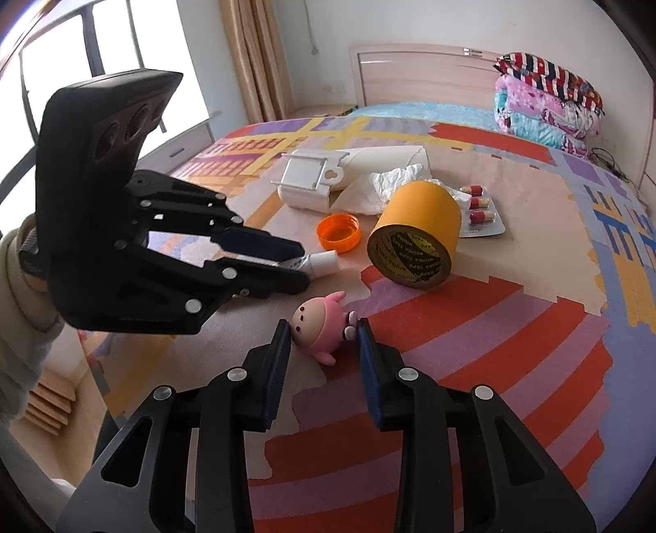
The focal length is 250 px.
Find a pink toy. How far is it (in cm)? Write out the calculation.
Position in the image: (320, 324)
Opposite edges: (304, 351), (340, 305)
Apparent size = sqrt((340 - 304)^2 + (351 - 305)^2) = 58 px
Actual size ≈ 2.8 cm
Distance = focal length * actual size / apparent size = 250 * 2.8 / 58 = 12.1 cm
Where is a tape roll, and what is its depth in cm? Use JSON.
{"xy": [411, 245], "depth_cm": 13.7}
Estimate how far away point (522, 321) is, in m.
0.109
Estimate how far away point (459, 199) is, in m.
0.147
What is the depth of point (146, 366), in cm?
13.5
